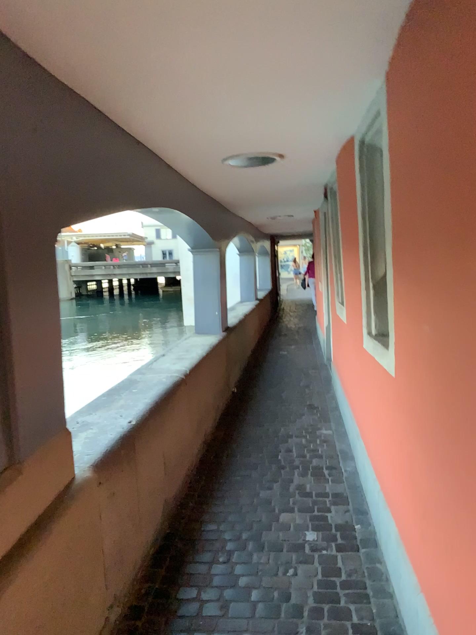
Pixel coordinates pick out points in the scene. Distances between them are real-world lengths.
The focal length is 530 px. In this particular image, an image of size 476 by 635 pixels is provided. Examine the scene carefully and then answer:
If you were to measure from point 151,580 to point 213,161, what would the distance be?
2.33 meters

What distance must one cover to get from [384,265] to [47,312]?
1.65m

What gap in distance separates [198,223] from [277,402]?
1.83m

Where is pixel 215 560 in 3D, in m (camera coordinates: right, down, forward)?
(-0.10, 1.17, 2.48)

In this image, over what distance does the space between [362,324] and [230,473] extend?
4.24ft

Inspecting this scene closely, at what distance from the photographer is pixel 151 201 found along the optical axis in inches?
114

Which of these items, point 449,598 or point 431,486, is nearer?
point 449,598

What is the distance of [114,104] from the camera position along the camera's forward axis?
6.89 ft

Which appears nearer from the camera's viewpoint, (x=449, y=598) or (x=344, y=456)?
(x=449, y=598)

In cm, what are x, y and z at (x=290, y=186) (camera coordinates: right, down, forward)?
(45, -104, 444)

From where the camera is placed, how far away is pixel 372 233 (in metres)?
2.86

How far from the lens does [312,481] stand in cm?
327

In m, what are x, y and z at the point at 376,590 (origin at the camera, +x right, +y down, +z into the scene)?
(0.58, 1.16, 2.20)

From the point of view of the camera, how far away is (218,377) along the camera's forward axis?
179 inches

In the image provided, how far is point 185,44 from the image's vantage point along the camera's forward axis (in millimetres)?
1608

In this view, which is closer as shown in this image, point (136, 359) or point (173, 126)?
point (173, 126)

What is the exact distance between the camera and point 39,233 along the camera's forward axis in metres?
1.64

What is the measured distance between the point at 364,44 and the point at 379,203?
42.7 inches

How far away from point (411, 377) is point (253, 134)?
1.51 meters

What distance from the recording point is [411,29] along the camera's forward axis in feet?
4.78

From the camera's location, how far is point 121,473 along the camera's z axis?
7.31 feet

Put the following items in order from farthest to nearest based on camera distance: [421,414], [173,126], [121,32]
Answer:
[173,126] → [421,414] → [121,32]

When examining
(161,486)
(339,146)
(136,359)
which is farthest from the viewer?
(136,359)
